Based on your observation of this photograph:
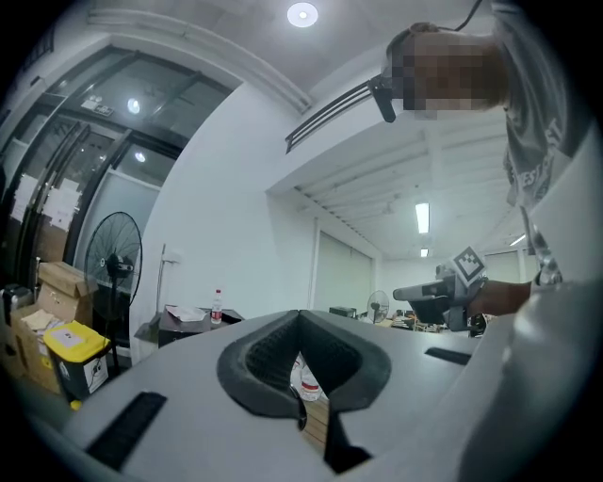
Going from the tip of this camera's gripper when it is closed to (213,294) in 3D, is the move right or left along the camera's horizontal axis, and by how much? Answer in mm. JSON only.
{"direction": "left", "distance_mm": 867}

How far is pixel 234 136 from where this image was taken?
1.54m

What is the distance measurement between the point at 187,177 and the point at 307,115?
8.277ft

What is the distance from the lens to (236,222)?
1511mm

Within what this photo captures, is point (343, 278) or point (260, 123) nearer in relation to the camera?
point (260, 123)

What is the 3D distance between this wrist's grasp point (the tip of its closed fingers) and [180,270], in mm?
1470

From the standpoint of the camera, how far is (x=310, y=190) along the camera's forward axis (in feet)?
6.96

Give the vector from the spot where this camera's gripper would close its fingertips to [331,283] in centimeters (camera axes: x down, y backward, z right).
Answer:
(79.6, -264.0, 62.6)

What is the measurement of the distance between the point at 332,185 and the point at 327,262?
56.83 inches

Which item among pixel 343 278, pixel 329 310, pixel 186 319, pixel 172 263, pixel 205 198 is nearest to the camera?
pixel 186 319

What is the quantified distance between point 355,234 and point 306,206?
1.69m

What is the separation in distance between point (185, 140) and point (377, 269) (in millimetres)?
5413

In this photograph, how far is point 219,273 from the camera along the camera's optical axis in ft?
4.32

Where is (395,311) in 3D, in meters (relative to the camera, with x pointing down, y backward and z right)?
(2.255, -3.824, 3.095)

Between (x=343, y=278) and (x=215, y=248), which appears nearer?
(x=215, y=248)

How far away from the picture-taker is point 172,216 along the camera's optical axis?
1.06 metres

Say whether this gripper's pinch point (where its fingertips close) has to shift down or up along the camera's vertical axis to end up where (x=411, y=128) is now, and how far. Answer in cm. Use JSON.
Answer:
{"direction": "up", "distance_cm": 98.4}

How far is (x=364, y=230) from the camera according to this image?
3.07 meters

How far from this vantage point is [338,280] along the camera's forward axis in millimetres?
2949

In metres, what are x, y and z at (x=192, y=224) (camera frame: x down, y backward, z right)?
(-0.167, -1.186, -1.035)

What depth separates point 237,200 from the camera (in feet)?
5.05

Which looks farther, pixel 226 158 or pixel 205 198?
pixel 226 158

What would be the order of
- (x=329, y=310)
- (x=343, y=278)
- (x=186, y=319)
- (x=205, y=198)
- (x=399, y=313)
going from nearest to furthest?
1. (x=186, y=319)
2. (x=205, y=198)
3. (x=329, y=310)
4. (x=343, y=278)
5. (x=399, y=313)

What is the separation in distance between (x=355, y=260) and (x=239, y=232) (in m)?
3.03

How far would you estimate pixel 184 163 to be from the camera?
1.14 meters

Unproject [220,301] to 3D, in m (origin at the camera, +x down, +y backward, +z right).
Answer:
(0.380, -0.792, -0.495)

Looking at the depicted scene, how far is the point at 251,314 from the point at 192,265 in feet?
2.72
